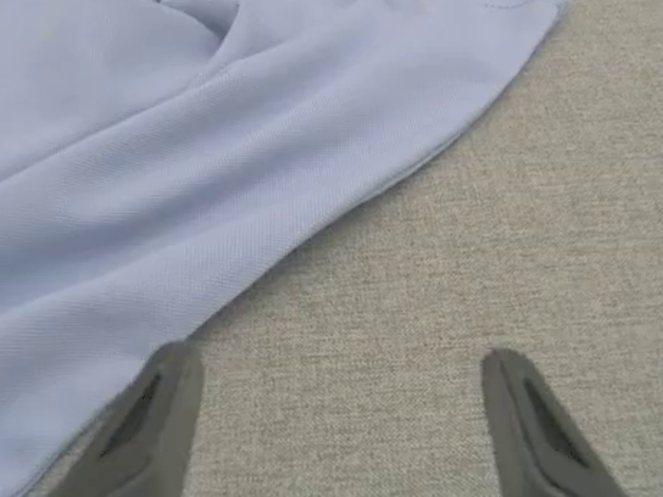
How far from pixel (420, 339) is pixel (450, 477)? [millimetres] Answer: 39mm
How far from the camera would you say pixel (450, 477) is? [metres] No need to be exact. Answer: 0.16m
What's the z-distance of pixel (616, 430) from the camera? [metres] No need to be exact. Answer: 0.17m
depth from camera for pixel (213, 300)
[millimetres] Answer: 194mm
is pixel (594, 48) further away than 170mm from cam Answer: yes
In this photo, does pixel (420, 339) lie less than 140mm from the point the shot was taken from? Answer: no
